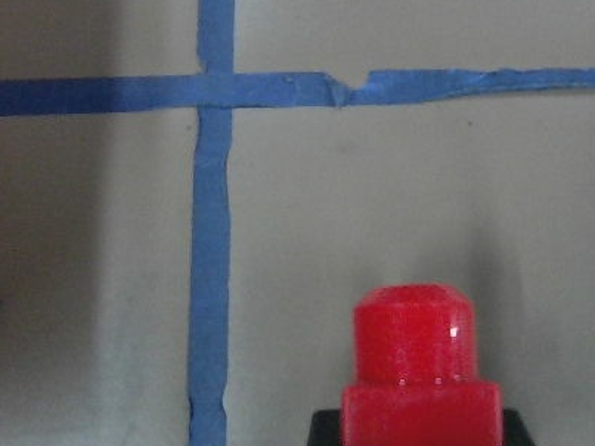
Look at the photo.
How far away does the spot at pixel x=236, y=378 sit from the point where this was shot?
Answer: 18.0 cm
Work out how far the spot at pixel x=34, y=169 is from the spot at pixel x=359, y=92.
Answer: 9.1 cm
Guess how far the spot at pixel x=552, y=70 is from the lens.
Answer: 18.3 cm
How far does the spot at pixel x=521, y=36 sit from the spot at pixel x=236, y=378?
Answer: 12.1 cm
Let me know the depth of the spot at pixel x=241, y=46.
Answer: 19.3 cm
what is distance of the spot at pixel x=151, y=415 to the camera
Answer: 18.1 cm
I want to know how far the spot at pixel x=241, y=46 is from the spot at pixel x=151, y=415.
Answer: 10.1 cm
